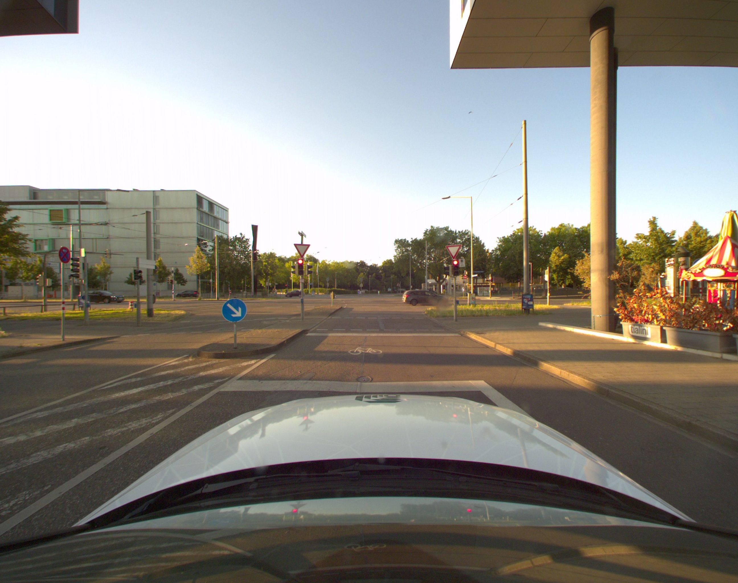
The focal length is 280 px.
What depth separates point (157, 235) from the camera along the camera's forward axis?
68729 millimetres

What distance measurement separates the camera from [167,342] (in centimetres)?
925

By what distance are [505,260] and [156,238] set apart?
8423cm

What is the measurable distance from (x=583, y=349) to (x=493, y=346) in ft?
6.67

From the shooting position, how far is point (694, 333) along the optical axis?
5.93 m

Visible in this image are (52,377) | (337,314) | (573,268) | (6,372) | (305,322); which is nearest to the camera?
(52,377)

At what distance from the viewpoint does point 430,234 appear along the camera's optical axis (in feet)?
207

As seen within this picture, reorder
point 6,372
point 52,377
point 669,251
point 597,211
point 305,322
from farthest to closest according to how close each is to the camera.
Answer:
point 669,251
point 305,322
point 597,211
point 6,372
point 52,377

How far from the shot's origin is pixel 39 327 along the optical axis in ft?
43.8

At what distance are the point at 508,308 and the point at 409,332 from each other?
1123cm

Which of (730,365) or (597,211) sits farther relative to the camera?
(597,211)

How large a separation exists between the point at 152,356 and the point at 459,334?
368 inches

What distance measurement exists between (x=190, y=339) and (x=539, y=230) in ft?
250

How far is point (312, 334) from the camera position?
10016 millimetres

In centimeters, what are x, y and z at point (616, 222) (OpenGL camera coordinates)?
(944, 259, -1075)

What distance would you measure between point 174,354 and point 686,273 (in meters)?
14.0

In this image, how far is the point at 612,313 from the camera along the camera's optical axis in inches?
361

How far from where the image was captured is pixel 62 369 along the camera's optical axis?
19.7 feet

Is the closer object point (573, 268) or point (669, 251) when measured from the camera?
point (573, 268)

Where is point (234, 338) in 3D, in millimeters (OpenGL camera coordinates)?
(-4307, -1494, -8508)

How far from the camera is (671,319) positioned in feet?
20.9

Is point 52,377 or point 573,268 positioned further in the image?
point 573,268

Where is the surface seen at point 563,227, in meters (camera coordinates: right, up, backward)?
(46.31, 15.08, -67.49)
